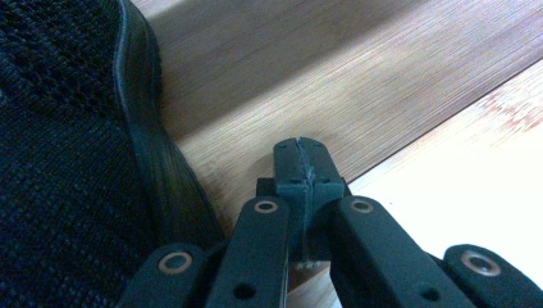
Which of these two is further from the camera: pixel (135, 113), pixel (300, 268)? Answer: pixel (135, 113)
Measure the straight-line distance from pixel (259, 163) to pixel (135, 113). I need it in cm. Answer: 5.4
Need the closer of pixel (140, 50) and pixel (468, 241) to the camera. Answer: pixel (468, 241)
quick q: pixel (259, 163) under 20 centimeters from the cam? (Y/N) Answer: Y
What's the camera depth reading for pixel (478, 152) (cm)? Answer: 10.9
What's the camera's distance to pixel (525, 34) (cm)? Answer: 12.6
